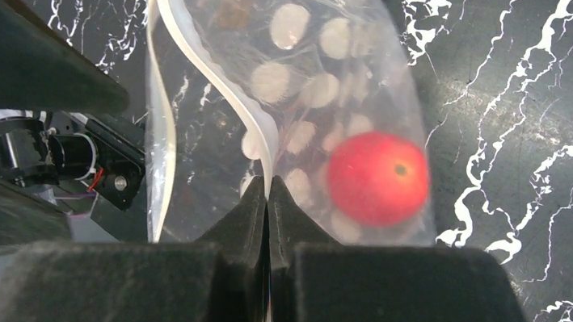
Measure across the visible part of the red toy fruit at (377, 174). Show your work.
Actual size ~ 6.3 cm
Endpoints: (373, 131), (383, 226)
Apparent size = sqrt((383 - 373)**2 + (226 - 131)**2) = 96 px
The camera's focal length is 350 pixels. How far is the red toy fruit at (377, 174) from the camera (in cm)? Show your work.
Distance = focal length * actual size / apparent size = 350 * 6.3 / 96 = 23.0 cm
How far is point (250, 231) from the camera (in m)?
0.088
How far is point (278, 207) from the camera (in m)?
0.106
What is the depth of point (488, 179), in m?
0.323
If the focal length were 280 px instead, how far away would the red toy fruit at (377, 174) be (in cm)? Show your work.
Distance = focal length * actual size / apparent size = 280 * 6.3 / 96 = 18.4 cm
